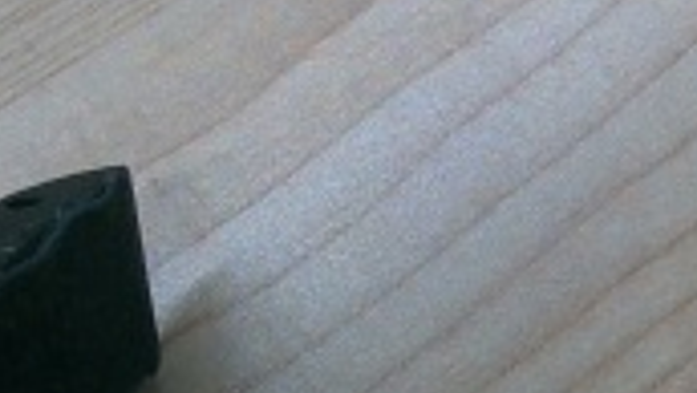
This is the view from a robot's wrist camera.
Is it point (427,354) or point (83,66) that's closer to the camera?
Point (427,354).
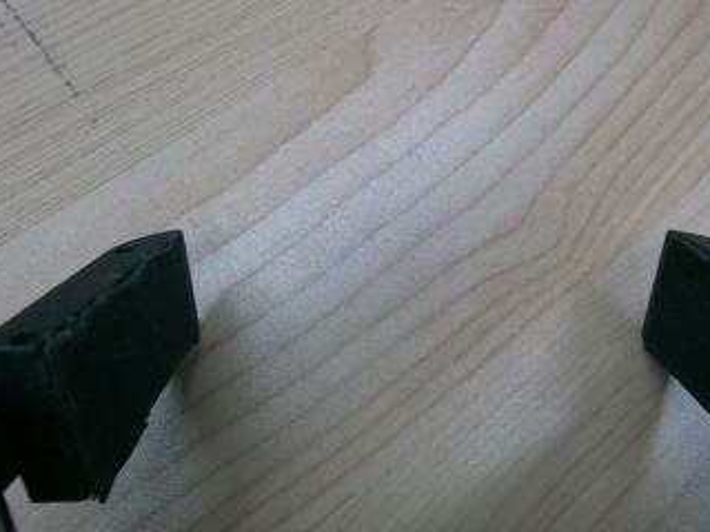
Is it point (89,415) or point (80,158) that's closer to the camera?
Point (89,415).
